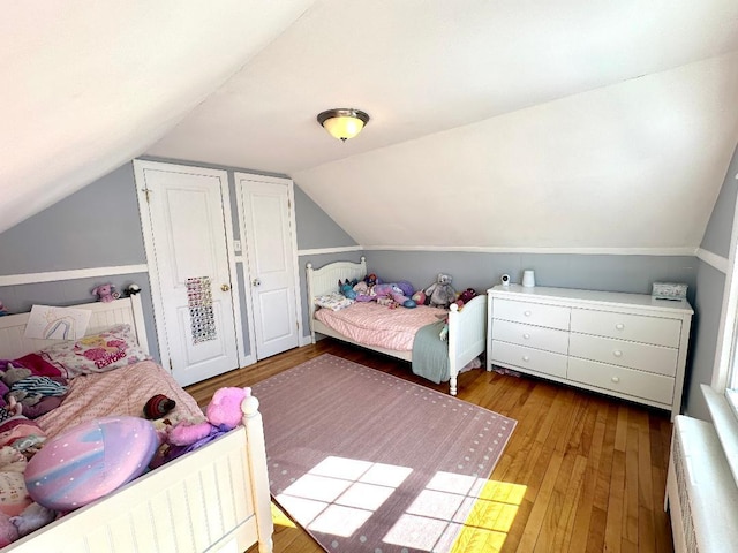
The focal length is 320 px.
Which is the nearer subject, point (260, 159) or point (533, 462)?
point (533, 462)

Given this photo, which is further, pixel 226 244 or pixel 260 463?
pixel 226 244

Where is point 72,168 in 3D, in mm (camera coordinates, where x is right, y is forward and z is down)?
(-1280, 1377, -465)

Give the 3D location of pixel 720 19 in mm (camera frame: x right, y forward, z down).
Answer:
(1322, 1203, -970)

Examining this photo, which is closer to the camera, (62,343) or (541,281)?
(62,343)

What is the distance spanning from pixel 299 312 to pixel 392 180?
194 cm

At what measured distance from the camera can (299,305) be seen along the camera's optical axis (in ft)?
12.9

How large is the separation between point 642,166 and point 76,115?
9.21 ft

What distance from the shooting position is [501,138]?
226cm

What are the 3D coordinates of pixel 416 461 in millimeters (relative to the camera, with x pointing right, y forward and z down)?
(294, 1966, 1139)

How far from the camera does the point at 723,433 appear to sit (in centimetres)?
120

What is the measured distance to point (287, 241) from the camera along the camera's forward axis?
12.2ft

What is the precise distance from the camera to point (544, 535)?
1483 mm

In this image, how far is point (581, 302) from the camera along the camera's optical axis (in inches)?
100

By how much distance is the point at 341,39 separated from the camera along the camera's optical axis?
1274 millimetres

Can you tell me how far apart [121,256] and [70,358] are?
0.89m

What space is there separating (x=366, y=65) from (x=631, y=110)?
1.51m

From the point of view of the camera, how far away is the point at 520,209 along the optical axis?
2.80 m

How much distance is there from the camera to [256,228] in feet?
11.3

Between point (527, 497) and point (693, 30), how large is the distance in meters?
2.23

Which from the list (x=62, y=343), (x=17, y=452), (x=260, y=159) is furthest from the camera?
(x=260, y=159)

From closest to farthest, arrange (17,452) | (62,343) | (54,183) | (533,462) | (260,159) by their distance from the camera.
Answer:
(17,452), (54,183), (533,462), (62,343), (260,159)

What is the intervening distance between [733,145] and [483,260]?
202 centimetres
